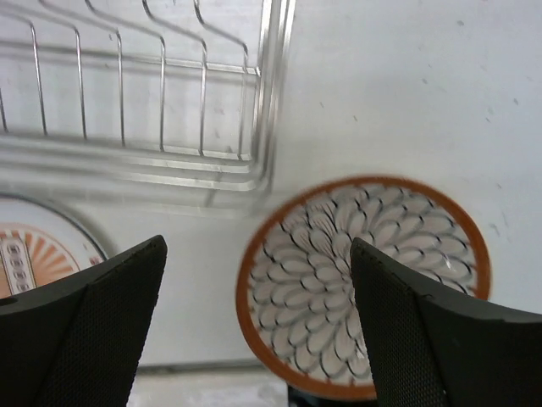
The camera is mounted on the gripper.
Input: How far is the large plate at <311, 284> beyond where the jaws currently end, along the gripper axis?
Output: About 5.1 centimetres, forward only.
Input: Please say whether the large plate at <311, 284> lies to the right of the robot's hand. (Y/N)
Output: Y.
